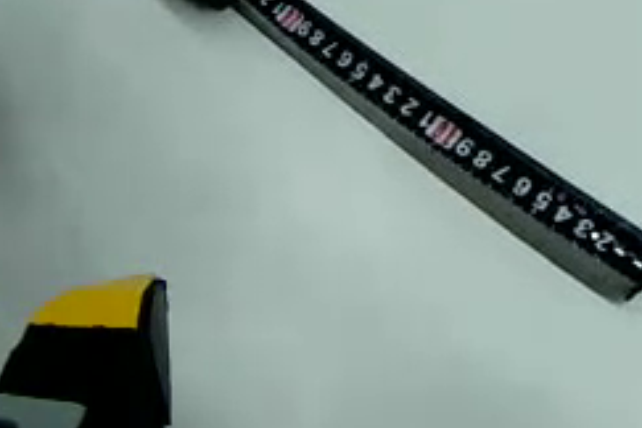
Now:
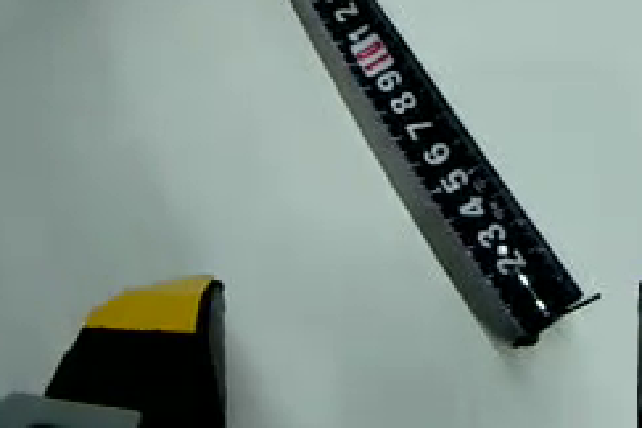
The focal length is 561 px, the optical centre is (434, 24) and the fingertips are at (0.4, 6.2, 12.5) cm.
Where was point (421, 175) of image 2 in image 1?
[520, 206]
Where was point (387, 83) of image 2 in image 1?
[464, 149]
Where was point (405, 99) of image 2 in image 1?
[482, 156]
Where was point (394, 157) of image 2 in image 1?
[495, 201]
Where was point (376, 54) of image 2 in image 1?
[446, 130]
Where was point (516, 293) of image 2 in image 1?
[618, 260]
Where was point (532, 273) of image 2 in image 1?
[622, 243]
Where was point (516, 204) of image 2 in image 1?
[592, 200]
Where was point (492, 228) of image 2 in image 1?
[582, 223]
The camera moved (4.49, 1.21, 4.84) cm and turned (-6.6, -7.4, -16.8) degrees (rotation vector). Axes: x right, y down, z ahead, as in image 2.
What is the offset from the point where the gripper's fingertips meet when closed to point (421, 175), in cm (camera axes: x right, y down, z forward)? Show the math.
In image 1: (520, 206)
Lens distortion: small
Without the rotation = (520, 206) rotated by (6.6, 7.4, 16.8) degrees = (544, 168)
Shift in x = 544 - 421 = 123 px
Pixels from centre = 544 - 434 = 110 px
Depth = (focal length × move right - pixels from centre × move ahead) / shift = (561 × 4.49 - 110 × 4.84) / 123 = (2518.89 - 532.4) / 123 = 1986.49 / 123 = 16.2 cm
Right of the camera = (x - centre x) × depth / focal length = (421 - 434) × 16.2 / 561 = -0.4 cm
Down from the camera = (y - centre y) × depth / focal length = (175 - 24) × 16.2 / 561 = 4.4 cm
Offset = (right, down, depth) - fingertips = (-0.4, 4.4, 16.2) - (0.4, 6.2, 12.5) = (-0.8, -1.8, 3.7) cm
Between the fingers? no
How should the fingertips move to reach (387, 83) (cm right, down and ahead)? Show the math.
In image 1: (464, 149)
Lens distortion: small
Without the rotation = (464, 149) rotated by (6.6, 7.4, 16.8) degrees = (507, 98)
Shift in x = 507 - 387 = 120 px
Pixels from centre = 507 - 434 = 73 px
Depth = (focal length × move right - pixels from centre × move ahead) / shift = (561 × 4.49 - 73 × 4.84) / 120 = (2518.89 - 353.32) / 120 = 2165.57 / 120 = 18.0 cm
Right of the camera = (x - centre x) × depth / focal length = (387 - 434) × 18.0 / 561 = -1.5 cm
Down from the camera = (y - centre y) × depth / focal length = (83 - 24) × 18.0 / 561 = 1.9 cm
Offset = (right, down, depth) - fingertips = (-1.5, 1.9, 18.0) - (0.4, 6.2, 12.5) = (-1.9, -4.3, 5.5) cm
Between the fingers? no
